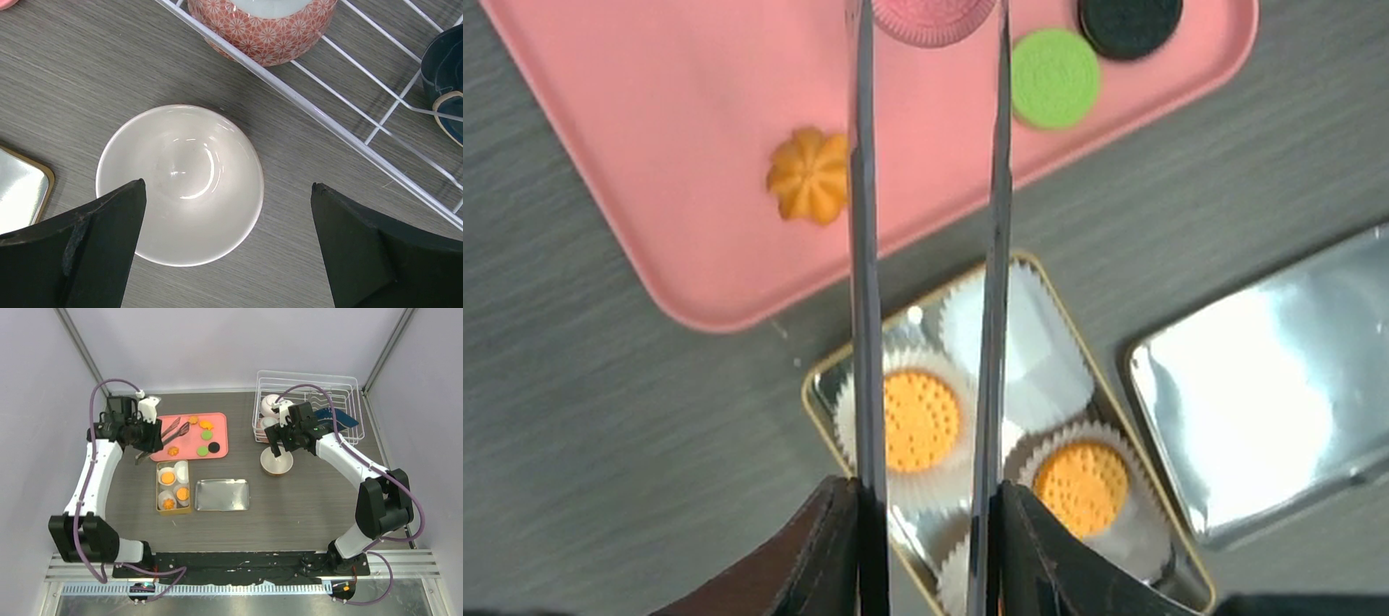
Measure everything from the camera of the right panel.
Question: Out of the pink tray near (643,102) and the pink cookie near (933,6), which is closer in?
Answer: The pink cookie.

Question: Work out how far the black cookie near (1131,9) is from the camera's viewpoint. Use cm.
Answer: Approx. 30.5 cm.

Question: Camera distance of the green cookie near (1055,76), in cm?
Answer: Approx. 31.1 cm.

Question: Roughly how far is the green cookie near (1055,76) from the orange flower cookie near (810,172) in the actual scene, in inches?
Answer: Approx. 4.7 in.

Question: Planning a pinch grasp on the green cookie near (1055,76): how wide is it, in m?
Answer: Approx. 0.040 m.

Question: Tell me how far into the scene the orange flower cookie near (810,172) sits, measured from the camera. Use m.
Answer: Approx. 0.305 m.

